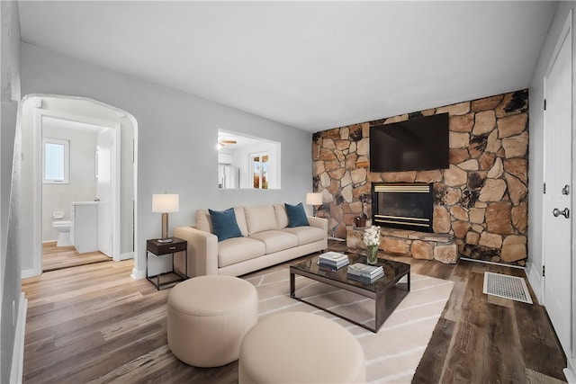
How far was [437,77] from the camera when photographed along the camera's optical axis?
307cm

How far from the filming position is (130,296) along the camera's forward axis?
2.59 m

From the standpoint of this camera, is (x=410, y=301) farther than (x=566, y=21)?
Yes

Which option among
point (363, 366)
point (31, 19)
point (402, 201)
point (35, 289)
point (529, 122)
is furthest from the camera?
point (402, 201)

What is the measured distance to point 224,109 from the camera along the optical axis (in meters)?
4.02

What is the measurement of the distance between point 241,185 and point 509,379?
7181 millimetres

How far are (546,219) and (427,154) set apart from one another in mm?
2105

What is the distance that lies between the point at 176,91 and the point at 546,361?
4.44 meters

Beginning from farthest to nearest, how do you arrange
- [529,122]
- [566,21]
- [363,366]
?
[529,122] → [566,21] → [363,366]

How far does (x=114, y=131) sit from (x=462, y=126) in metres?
5.51

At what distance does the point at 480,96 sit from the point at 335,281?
3.62 meters

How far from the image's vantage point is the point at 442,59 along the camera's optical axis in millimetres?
2635

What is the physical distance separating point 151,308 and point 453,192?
4470mm

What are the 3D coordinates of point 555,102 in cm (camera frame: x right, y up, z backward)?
(219, 73, -204)

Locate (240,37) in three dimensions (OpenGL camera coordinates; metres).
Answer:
(-0.42, 1.39, -2.24)

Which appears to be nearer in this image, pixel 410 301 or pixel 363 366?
pixel 363 366

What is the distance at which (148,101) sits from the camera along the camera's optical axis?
10.3ft

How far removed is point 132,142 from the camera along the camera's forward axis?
13.5ft

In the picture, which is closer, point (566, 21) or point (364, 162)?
point (566, 21)

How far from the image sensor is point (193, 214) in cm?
363

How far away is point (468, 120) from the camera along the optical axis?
3922 millimetres

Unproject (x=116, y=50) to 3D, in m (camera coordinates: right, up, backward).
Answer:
(-1.69, 1.39, -2.46)

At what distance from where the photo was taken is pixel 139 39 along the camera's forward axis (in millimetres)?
2271
